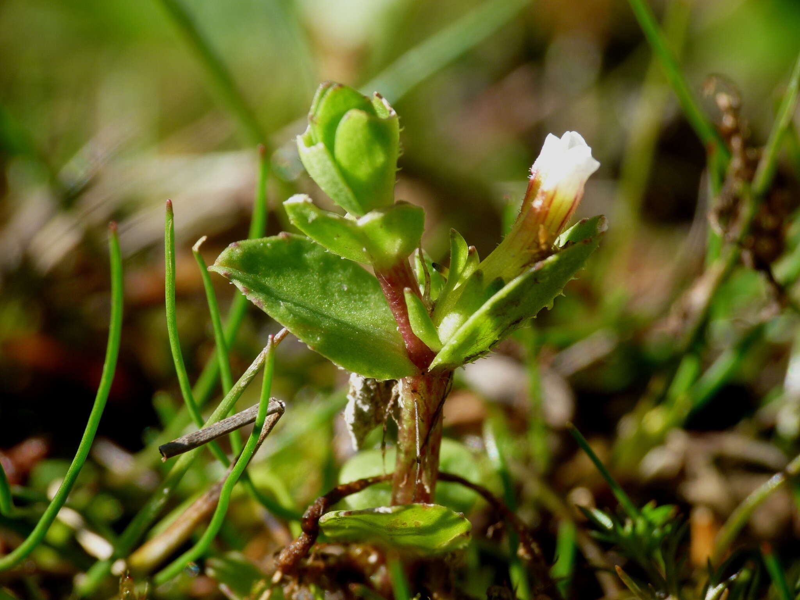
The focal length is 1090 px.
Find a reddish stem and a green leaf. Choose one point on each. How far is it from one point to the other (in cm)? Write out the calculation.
Reddish stem: pixel (400, 309), depth: about 7.2 cm
Green leaf: pixel (320, 302), depth: about 7.3 cm
Gap in the image plane: about 0.5 cm
Depth gap = 7.3 - 7.2 = 0.1 cm
Straight-line distance = sqrt(gap in the image plane^2 + depth gap^2) = sqrt(0.5^2 + 0.1^2) = 0.5 cm
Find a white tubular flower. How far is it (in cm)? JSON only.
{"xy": [545, 205], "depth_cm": 7.1}
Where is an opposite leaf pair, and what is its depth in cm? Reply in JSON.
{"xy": [387, 246], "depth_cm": 7.0}
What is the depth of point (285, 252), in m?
0.07
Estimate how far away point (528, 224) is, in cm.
7.1
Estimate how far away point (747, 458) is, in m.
0.10
